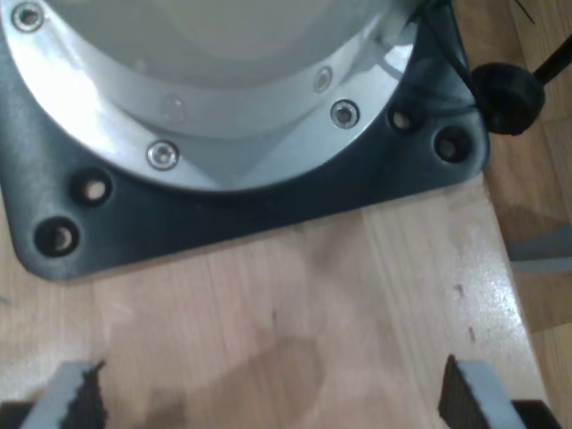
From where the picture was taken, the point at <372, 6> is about 8.2 cm away.
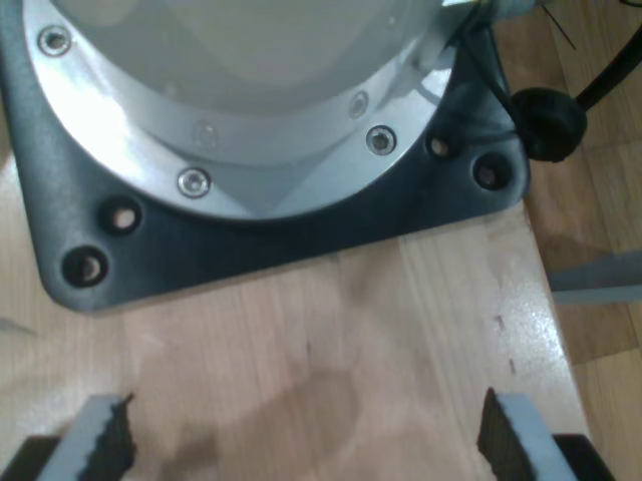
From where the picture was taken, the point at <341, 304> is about 18.4 cm away.
